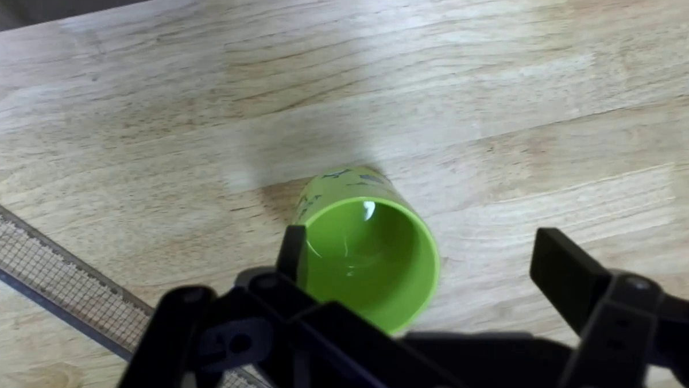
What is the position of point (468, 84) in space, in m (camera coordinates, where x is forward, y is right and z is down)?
(0.305, 0.089, -0.079)

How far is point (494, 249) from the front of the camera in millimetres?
339

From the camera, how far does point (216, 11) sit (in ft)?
0.919

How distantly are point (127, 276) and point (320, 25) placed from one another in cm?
23.4

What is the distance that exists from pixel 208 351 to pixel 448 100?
0.253 m

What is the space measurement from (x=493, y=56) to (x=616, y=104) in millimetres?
104

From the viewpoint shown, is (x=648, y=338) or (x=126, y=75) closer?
(x=648, y=338)

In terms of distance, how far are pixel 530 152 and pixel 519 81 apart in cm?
5.4

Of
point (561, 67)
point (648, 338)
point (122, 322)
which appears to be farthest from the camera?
point (122, 322)

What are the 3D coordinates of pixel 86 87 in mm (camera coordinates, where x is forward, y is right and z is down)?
(286, -175, -73)

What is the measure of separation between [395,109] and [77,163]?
230 millimetres

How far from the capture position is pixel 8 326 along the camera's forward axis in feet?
1.063

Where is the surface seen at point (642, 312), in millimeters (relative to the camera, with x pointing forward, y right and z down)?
(96, 68, 27)

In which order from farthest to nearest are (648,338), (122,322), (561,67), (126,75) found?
(122,322) > (561,67) > (126,75) > (648,338)

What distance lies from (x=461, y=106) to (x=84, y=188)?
0.279 meters

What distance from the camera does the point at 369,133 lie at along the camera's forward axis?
0.308 m

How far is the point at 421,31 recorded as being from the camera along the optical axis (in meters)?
0.293

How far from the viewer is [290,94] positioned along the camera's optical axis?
29.7cm

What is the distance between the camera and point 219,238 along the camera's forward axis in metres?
0.319

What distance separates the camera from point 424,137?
12.26 inches

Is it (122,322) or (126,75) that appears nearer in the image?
(126,75)

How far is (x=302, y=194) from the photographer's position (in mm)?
304

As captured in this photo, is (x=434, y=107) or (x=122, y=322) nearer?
(x=434, y=107)
